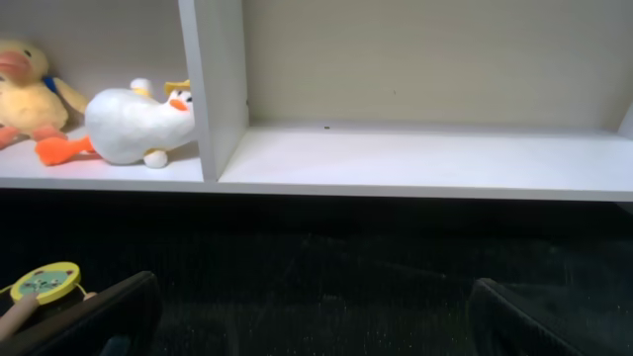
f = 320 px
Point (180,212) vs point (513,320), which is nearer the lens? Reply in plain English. Point (513,320) is nearer.
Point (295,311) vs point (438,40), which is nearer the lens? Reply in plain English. Point (295,311) is nearer.
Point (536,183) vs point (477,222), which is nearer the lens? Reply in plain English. Point (536,183) is nearer.
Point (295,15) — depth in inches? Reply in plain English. 15.8 inches, roughly.
